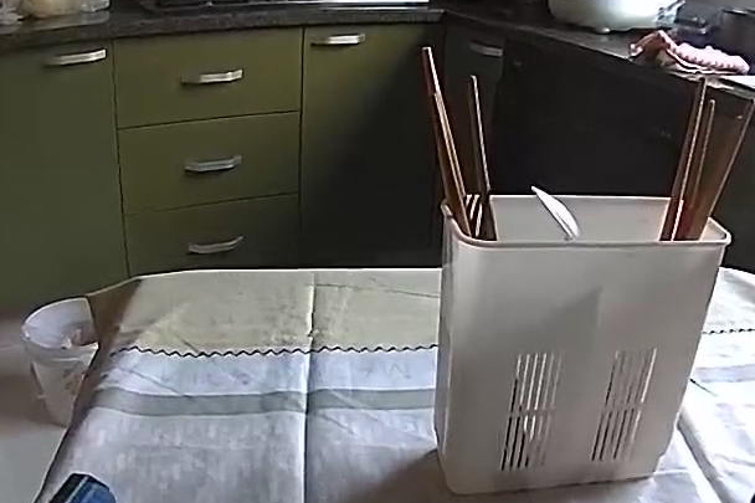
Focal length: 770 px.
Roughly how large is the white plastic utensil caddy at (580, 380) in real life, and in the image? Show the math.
Real span ~ 16.3 cm
Endpoints: (579, 481), (583, 197)
Span in pixels = sqrt((583 - 579)**2 + (481 - 197)**2) = 284 px
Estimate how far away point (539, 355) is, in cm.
38.3
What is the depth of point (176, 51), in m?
1.678
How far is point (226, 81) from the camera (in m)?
1.767
